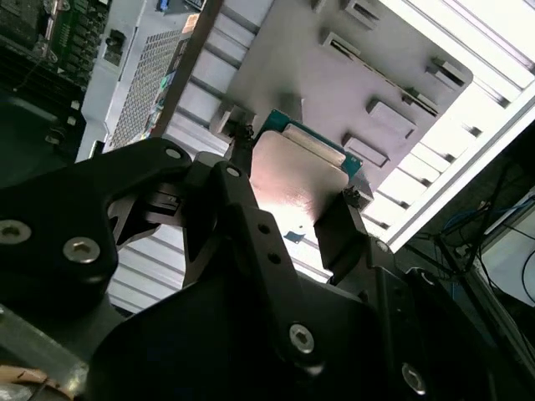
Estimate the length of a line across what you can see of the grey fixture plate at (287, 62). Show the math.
Physical size ≈ 21.6 cm
Edges: (258, 34), (430, 126)
Apparent size = sqrt((430 - 258)^2 + (126 - 34)^2) = 195 px
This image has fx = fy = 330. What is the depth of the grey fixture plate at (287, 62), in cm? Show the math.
Depth = focal length * physical size / apparent size = 330 * 21.6 / 195 = 36.6 cm
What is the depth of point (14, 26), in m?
0.33
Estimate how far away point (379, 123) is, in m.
0.38
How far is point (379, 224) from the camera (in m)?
0.46
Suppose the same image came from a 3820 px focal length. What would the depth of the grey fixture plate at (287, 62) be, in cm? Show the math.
Depth = focal length * physical size / apparent size = 3820 * 21.6 / 195 = 423.1 cm
